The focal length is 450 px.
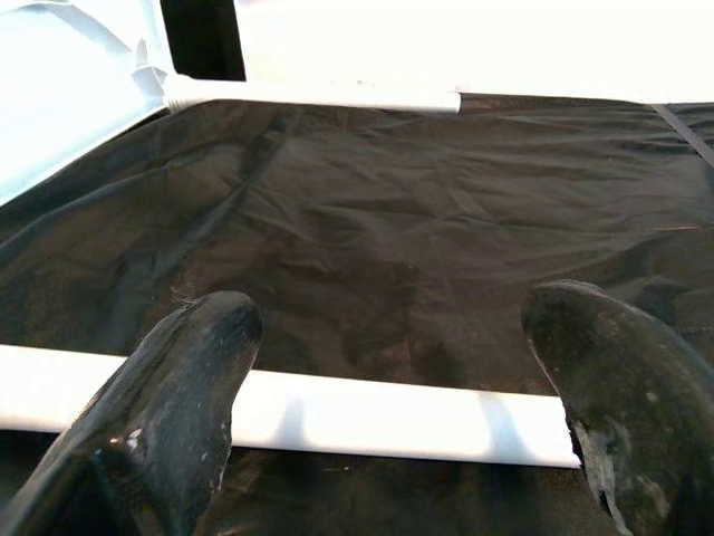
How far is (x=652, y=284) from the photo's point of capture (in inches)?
9.17

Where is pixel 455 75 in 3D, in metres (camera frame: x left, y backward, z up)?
(-0.128, -0.574, 0.242)

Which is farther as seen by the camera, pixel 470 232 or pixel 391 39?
pixel 391 39

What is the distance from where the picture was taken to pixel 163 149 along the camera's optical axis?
1.313 feet

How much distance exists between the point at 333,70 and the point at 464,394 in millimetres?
549

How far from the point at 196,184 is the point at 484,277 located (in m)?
0.225

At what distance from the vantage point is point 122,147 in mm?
397

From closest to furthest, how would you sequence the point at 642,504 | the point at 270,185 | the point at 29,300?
the point at 642,504 → the point at 29,300 → the point at 270,185

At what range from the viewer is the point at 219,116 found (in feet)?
1.564

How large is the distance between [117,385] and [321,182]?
29.6 centimetres

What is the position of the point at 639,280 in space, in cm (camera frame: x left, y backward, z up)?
(-15.1, -23.6, -0.9)

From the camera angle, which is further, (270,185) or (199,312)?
(270,185)

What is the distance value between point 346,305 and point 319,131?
268mm

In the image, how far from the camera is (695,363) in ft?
0.206

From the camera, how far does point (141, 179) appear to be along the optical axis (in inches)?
13.44

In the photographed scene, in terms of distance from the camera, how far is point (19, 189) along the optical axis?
0.320 metres

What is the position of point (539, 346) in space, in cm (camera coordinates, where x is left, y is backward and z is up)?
(-3.9, -9.5, -1.8)

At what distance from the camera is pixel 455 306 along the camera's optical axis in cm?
22.4

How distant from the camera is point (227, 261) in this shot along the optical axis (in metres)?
0.260

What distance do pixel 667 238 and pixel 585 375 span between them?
0.240 m

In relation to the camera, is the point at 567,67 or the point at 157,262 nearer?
the point at 157,262

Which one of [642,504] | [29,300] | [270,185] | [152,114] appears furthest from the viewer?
[152,114]

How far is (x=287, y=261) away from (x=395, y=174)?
5.53 inches
